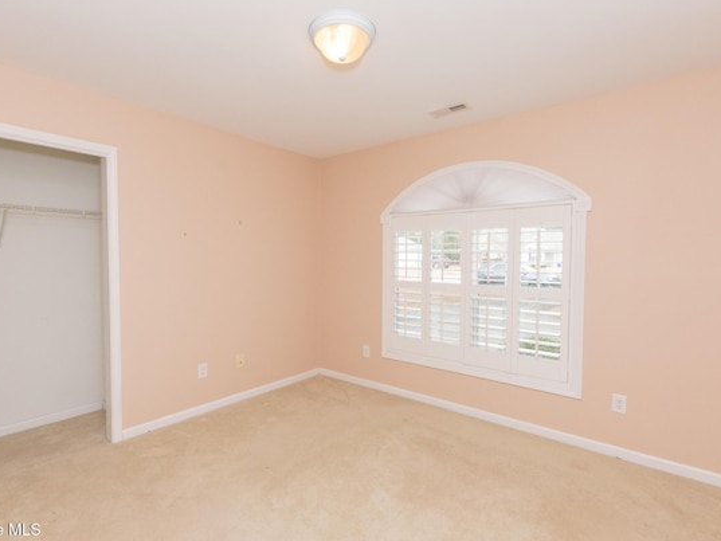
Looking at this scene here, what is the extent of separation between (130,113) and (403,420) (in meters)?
3.20

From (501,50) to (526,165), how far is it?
3.57 feet

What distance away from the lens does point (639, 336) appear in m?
2.67

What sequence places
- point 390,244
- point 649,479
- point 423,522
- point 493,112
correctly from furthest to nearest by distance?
point 390,244 > point 493,112 > point 649,479 > point 423,522

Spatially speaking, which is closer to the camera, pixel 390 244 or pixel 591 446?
pixel 591 446

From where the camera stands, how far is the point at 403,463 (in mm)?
2613

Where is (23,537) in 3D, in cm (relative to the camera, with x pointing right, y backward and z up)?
(-161, -184, -128)

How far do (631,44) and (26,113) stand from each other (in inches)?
139

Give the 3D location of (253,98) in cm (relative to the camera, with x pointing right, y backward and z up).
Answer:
(-77, -279, 123)

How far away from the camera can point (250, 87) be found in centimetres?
262

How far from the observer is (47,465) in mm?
2478

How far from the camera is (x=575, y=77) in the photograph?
8.24 ft

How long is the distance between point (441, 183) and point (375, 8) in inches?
75.0

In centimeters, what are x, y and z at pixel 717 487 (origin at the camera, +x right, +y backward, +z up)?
(210, -240, -128)

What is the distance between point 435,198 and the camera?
11.7ft

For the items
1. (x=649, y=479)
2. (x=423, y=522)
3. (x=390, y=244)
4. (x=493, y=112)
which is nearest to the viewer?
(x=423, y=522)

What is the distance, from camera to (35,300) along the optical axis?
10.1 feet

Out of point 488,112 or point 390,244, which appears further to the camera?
point 390,244

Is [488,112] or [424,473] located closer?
[424,473]

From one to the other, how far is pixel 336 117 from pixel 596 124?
6.16 ft

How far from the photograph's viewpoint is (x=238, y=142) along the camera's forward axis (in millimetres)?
3620

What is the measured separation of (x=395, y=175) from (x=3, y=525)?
3.62 meters

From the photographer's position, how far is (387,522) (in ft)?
6.66
